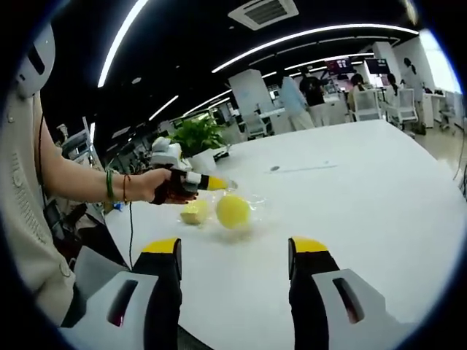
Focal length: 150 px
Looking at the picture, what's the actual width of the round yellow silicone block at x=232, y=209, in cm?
Close to 7.7 cm.

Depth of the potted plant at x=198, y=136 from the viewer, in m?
It's roughly 0.805 m from the lens.

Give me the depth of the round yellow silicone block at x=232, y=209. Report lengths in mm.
Somewhere near 339 mm.

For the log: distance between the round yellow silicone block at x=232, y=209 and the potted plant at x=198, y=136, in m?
approx 0.574 m

